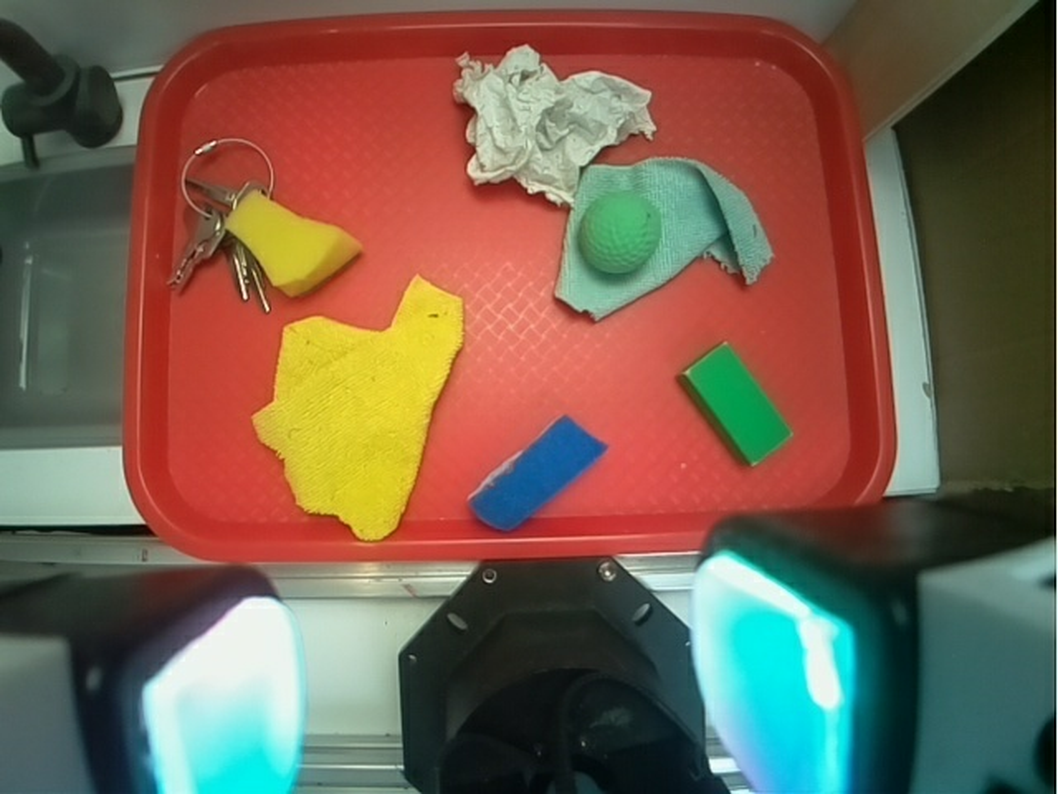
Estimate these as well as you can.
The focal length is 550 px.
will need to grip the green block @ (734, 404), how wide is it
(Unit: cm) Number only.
3.2
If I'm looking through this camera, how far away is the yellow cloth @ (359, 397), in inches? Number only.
11.2
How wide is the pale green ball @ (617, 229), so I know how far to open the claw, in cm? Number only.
3.8
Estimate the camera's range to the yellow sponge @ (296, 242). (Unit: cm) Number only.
27.2
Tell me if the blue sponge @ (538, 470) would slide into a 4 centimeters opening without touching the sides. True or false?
true
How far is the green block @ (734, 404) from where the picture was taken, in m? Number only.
0.281
